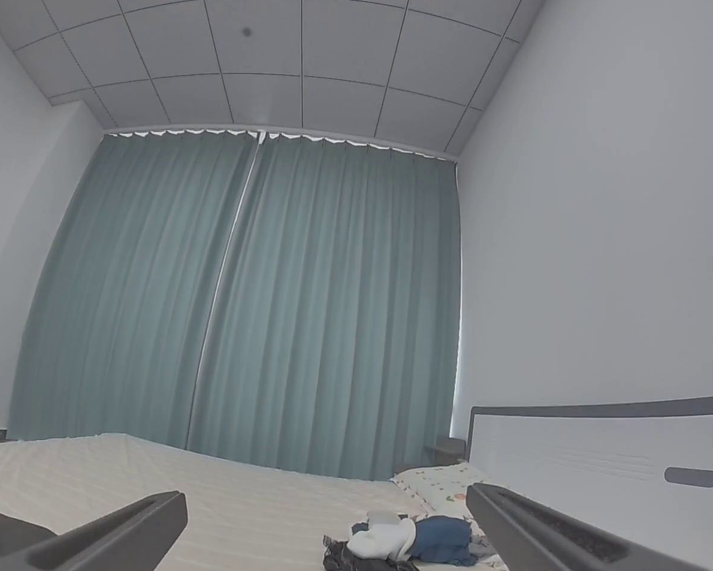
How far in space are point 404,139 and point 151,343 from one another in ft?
8.305

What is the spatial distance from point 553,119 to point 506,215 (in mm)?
584

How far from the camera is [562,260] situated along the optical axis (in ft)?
3.986

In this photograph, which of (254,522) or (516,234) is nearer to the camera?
(254,522)

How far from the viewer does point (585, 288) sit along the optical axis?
1.050m

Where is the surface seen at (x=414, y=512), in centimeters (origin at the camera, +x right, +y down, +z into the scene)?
(23.9, 81.6, 95.2)

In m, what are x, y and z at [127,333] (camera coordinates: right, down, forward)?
(-1.590, 0.284, 1.796)

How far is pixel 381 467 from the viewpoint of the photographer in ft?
5.786

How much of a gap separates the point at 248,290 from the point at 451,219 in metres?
1.640

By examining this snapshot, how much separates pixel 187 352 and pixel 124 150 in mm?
2084

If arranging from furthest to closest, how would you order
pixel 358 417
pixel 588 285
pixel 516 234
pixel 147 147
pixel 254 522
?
pixel 147 147, pixel 358 417, pixel 516 234, pixel 588 285, pixel 254 522

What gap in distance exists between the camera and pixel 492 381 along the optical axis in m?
1.564

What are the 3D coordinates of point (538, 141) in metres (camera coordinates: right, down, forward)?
(0.948, -0.765, 1.477)

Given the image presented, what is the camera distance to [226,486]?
3.096 feet

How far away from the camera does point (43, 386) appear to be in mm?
1532

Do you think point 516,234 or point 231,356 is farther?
point 231,356

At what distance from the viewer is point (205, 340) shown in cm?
186.6

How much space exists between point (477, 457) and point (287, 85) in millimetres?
2729

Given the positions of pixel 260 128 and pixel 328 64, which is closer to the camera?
pixel 328 64

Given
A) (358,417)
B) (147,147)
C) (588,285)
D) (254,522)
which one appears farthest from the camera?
(147,147)

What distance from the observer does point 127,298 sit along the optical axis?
6.183 feet

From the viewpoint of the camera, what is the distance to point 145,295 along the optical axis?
75.26 inches

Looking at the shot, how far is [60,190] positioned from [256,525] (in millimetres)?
2986
